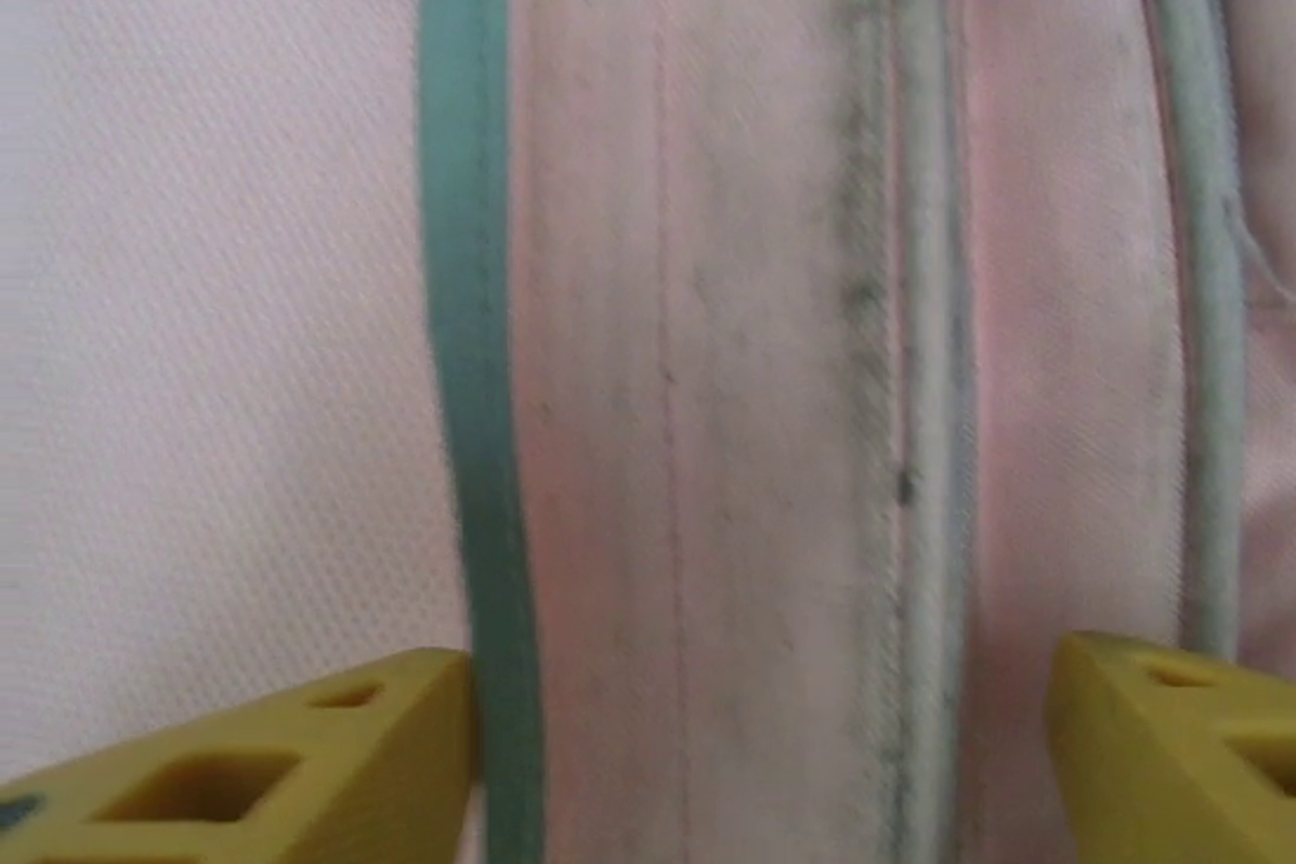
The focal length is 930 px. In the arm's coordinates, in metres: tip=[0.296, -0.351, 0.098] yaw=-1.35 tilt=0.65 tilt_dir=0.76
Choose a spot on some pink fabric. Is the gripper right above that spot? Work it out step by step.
Pink fabric: at (227, 525)
Spot straight below the gripper: (781, 679)
Offset right in the picture ≈ -0.062 m
Offset up in the picture ≈ 0.015 m
Picture right, in the arm's axes = (cos(yaw), sin(yaw)) = (cos(-1.35), sin(-1.35)) = (0.219, -0.976)
Picture up, in the arm's axes = (-sin(yaw), cos(yaw)) = (0.976, 0.219)
Move = offset right × picture right + offset up × picture up = -0.062 × (0.219, -0.976) + 0.015 × (0.976, 0.219) = (0.001, 0.064) m
Goal = tip + move = (0.296, -0.351) + (0.001, 0.064) = (0.297, -0.287) m
Length of the move = √(0.001² + 0.064²) = 0.064 m
Lined up (within 0.02 m)? 0.064 ≥ 0.02, so no
